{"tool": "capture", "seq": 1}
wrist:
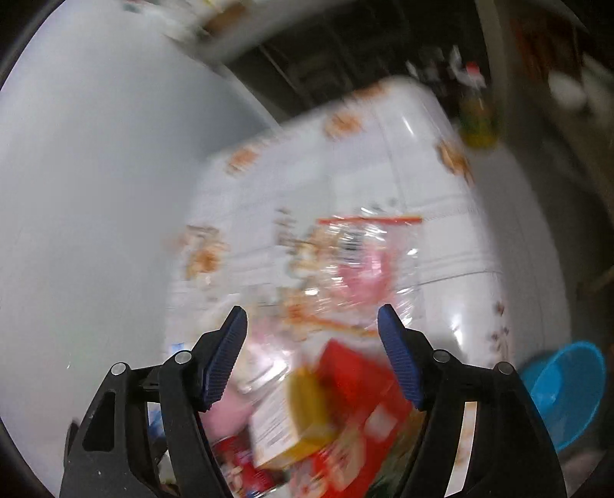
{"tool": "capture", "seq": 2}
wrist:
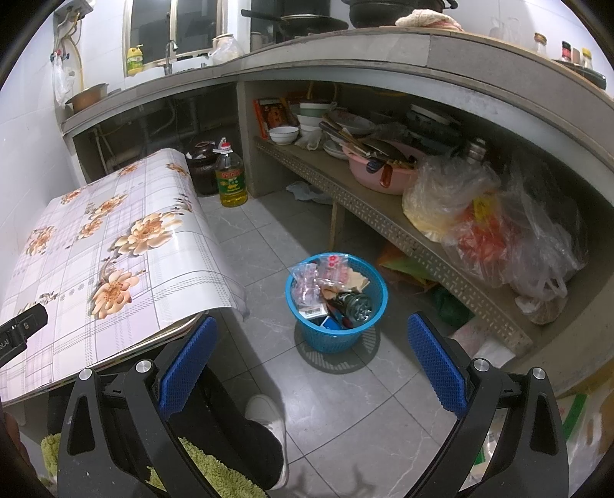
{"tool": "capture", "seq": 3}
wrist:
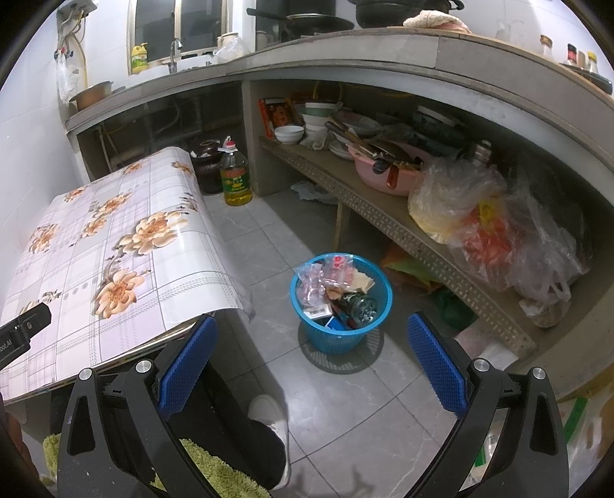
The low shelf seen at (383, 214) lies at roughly 55.8 cm from the camera.
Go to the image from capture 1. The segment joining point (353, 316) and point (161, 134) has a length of 67.4 cm.
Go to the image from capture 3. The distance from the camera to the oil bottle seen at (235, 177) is 111.8 cm.
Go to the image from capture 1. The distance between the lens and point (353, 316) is 24.7 cm.
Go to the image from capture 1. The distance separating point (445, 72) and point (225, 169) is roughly 88.1 cm.
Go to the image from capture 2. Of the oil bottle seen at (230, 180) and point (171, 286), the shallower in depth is point (171, 286).
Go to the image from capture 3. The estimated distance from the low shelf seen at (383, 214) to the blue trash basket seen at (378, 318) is 25.0 cm.
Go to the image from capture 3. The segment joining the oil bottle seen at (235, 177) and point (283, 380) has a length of 96.3 cm.
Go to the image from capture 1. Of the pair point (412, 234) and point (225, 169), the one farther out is point (225, 169).
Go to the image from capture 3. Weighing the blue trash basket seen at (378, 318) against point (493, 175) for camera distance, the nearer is point (493, 175).
